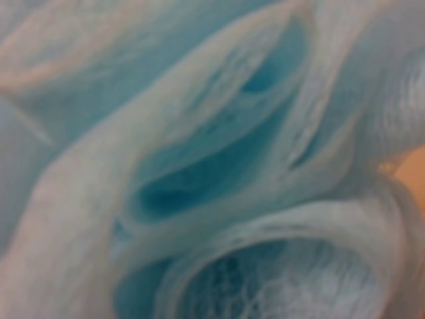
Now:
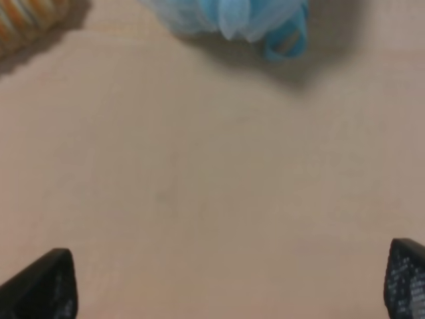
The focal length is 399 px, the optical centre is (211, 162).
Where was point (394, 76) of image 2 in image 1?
out of view
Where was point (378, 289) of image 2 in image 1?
out of view
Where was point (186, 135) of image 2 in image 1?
out of view
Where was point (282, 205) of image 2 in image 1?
out of view
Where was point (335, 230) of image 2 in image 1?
out of view
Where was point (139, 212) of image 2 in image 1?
out of view
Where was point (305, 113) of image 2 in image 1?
out of view
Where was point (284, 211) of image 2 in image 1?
out of view
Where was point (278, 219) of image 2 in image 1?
out of view
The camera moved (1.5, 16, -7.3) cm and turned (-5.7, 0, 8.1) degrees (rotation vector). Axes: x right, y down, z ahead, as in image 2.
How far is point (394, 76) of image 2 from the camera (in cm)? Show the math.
In image 1: out of view, so can't triangulate
Depth by eye: about 33.0 cm
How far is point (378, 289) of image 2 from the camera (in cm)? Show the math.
In image 1: out of view, so can't triangulate
Depth by eye: about 30.0 cm
